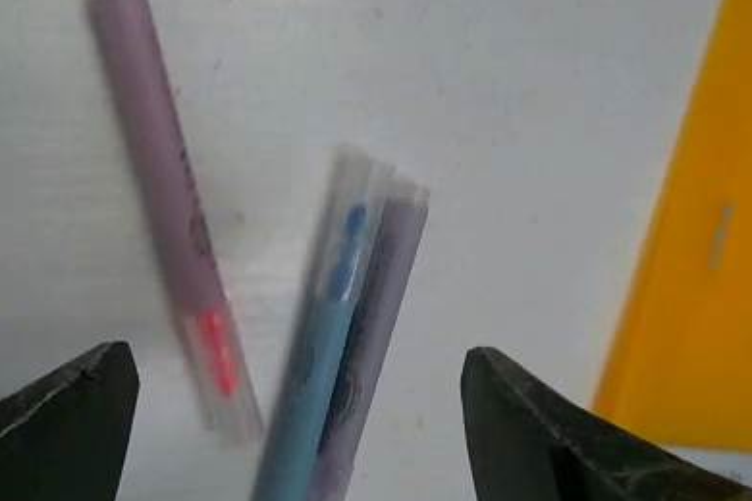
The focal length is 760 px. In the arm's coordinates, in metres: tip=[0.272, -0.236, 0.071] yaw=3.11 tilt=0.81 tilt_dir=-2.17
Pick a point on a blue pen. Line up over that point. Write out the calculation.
Blue pen: at (309, 388)
Where the gripper would land: (209, 306)
Gap right in the picture ≈ 0.027 m
Gap up in the picture ≈ -0.027 m
Picture right, in the arm's axes = (cos(yaw), sin(yaw)) = (cos(3.11), sin(3.11)) = (-1.000, 0.032)
Picture up, in the arm's axes = (-sin(yaw), cos(yaw)) = (-0.032, -1.000)
Move = gap right × picture right + gap up × picture up = 0.027 × (-1.000, 0.032) + (-0.027) × (-0.032, -1.000) = (-0.026, 0.028) m
Target = tip + move = (0.272, -0.236) + (-0.026, 0.028) = (0.246, -0.208) m
Distance to move = √((-0.026)² + 0.028²) = 0.038 m
Already lined up (within 0.02 m)? 0.038 ≥ 0.02, so no
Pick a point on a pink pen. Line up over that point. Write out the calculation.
Pink pen: at (170, 210)
Where the gripper would land: (209, 306)
Gap right in the picture ≈ -0.010 m
Gap up in the picture ≈ 0.025 m
Picture right, in the arm's axes = (cos(yaw), sin(yaw)) = (cos(3.11), sin(3.11)) = (-1.000, 0.032)
Picture up, in the arm's axes = (-sin(yaw), cos(yaw)) = (-0.032, -1.000)
Move = gap right × picture right + gap up × picture up = -0.010 × (-1.000, 0.032) + 0.025 × (-0.032, -1.000) = (0.009, -0.025) m
Target = tip + move = (0.272, -0.236) + (0.009, -0.025) = (0.281, -0.261) m
Distance to move = √(0.009² + (-0.025)²) = 0.027 m
Already lined up (within 0.02 m)? 0.027 ≥ 0.02, so no
